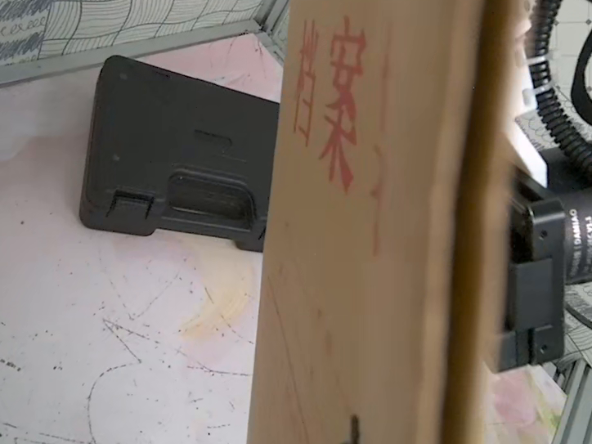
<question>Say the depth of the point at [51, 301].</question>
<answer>The point at [51, 301] lies at roughly 52.7 centimetres from the camera.</answer>
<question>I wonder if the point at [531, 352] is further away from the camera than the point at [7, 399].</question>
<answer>No</answer>
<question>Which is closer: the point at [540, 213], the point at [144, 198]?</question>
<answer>Of the two, the point at [540, 213] and the point at [144, 198], the one nearest the camera is the point at [540, 213].</answer>
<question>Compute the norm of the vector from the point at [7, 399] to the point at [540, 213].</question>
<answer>The distance separating the point at [7, 399] and the point at [540, 213] is roughly 43.5 centimetres.</answer>
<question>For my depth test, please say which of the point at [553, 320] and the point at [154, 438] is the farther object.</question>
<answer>For the point at [553, 320] versus the point at [154, 438], the deeper object is the point at [154, 438].</answer>
